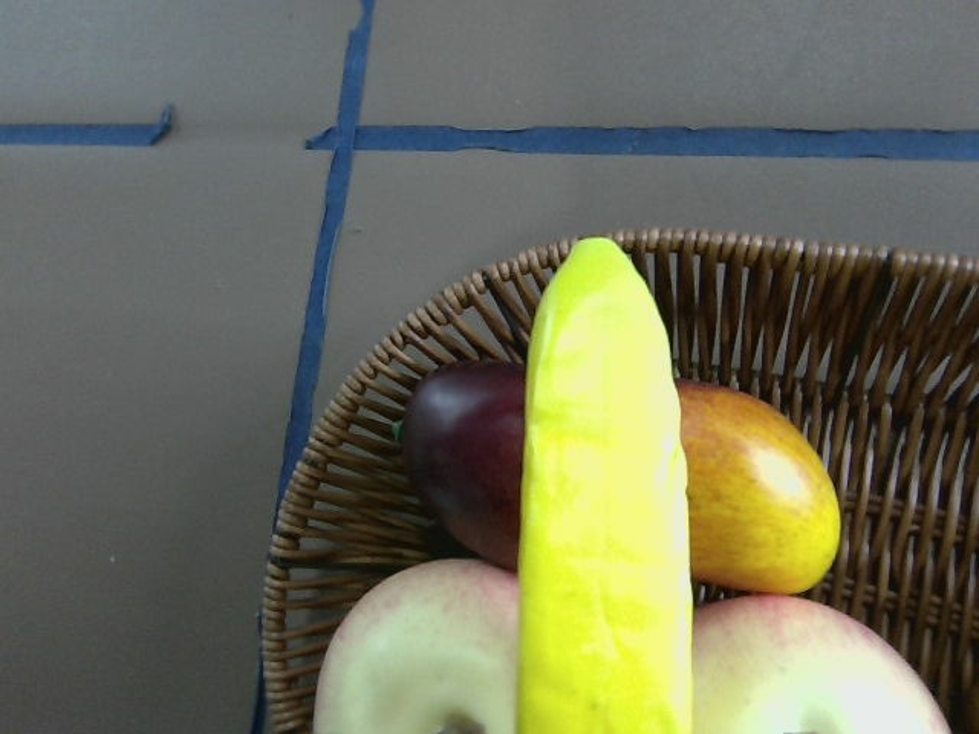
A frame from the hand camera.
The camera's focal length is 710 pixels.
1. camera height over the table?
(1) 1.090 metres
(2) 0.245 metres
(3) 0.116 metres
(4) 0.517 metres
(2)
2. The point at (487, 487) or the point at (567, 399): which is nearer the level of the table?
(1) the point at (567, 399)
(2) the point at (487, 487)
(2)
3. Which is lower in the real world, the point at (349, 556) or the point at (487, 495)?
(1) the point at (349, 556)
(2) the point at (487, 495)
(1)
